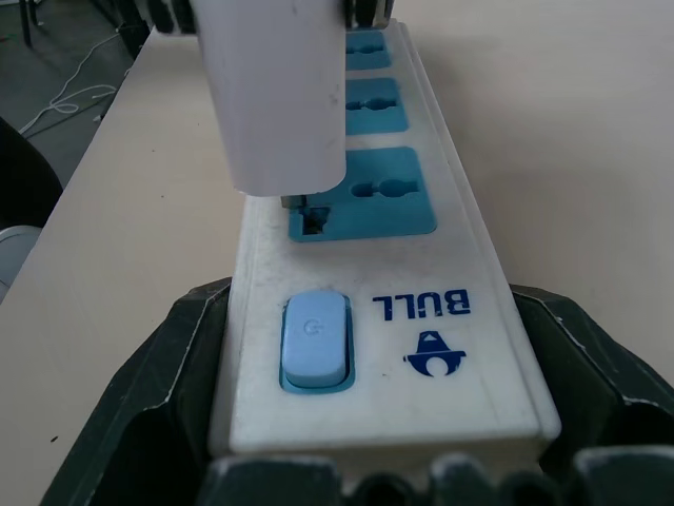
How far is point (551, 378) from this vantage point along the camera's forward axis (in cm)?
7.0

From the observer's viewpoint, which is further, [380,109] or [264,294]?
[380,109]

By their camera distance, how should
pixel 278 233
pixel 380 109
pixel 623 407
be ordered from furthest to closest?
pixel 380 109 > pixel 278 233 > pixel 623 407

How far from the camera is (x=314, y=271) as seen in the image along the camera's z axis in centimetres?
8.1

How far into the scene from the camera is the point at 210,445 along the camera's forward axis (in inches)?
2.45

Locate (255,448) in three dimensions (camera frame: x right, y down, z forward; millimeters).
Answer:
(-11, 29, 61)

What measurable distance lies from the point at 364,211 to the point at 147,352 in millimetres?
51

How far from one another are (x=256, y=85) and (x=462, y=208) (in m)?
0.050

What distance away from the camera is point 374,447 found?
6.2cm

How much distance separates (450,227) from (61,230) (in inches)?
5.90

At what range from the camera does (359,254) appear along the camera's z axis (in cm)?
8.3

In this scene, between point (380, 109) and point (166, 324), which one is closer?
point (166, 324)

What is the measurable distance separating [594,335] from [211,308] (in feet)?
0.211

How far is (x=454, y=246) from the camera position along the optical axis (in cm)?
8.2

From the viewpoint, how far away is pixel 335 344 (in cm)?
6.8

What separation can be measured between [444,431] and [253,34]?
0.213 ft

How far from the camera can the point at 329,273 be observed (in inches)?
3.16

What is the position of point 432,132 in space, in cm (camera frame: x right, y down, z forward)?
(2.6, -3.1, 10.8)

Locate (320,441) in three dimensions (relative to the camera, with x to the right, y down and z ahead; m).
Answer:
(-0.002, 0.028, 0.062)

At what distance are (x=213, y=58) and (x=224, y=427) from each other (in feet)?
0.186

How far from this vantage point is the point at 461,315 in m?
0.072

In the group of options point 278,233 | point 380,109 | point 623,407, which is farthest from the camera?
point 380,109
